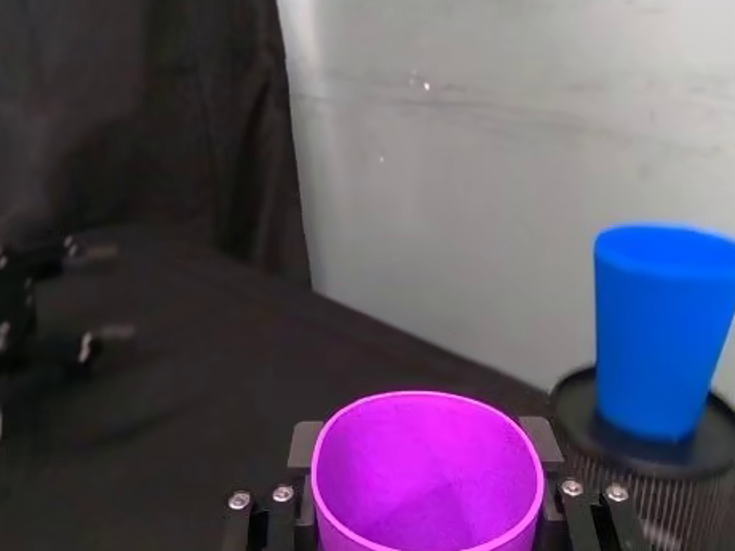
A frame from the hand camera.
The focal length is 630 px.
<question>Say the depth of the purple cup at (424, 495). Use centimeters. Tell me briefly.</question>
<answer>The distance between the lens and the purple cup at (424, 495) is 17.0 cm.</answer>
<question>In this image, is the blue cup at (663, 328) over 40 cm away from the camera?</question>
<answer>no</answer>
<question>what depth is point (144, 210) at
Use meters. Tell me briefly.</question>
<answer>Point (144, 210) sits 0.871 m from the camera.</answer>
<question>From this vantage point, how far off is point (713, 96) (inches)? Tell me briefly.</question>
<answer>Measured from the camera, point (713, 96) is 23.6 in away.</answer>
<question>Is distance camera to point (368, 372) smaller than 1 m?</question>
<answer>yes</answer>
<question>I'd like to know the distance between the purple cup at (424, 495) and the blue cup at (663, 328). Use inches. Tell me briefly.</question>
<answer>From the purple cup at (424, 495) to the blue cup at (663, 328) it is 5.4 in.</answer>
